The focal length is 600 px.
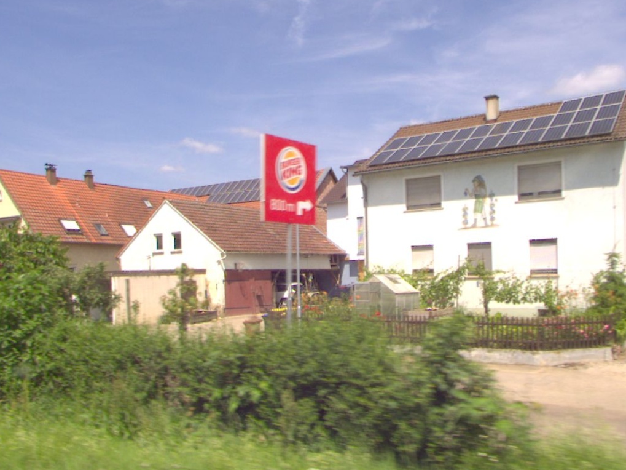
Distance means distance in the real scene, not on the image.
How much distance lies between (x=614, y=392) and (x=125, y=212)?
4093cm

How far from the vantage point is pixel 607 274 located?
689 inches

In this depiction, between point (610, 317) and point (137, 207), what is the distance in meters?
39.9

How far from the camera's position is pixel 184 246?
33.8 meters

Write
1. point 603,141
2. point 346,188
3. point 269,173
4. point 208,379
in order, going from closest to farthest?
point 208,379 < point 269,173 < point 603,141 < point 346,188

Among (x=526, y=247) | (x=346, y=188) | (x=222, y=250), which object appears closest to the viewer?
(x=526, y=247)

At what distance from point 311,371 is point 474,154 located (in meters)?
20.3

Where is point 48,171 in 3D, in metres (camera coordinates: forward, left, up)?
(43.91, 18.91, 4.31)

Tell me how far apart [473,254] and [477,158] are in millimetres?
3692

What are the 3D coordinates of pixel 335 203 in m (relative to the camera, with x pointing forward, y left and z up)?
(42.80, -1.60, 2.09)

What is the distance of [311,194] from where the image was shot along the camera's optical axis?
7.95 metres

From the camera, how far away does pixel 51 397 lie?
8.06m

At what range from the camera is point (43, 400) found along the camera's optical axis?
318 inches

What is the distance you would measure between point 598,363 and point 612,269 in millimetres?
7987

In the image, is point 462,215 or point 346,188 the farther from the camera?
point 346,188

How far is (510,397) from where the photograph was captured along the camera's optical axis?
36.6ft

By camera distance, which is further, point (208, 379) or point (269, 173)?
point (269, 173)

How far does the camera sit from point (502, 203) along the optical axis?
23.8 m

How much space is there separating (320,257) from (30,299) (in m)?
31.8

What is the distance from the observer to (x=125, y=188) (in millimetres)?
49540

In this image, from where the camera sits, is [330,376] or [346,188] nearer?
[330,376]

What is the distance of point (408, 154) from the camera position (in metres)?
26.8

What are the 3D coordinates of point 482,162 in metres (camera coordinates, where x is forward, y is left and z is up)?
(24.39, -6.82, 2.78)
